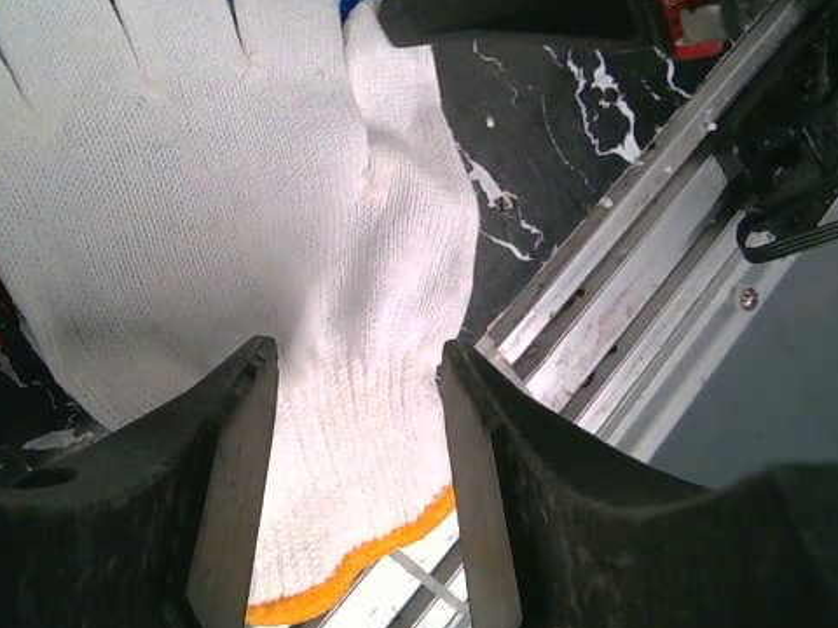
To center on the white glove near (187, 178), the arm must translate left.
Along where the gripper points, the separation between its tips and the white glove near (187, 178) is 4.6 centimeters.
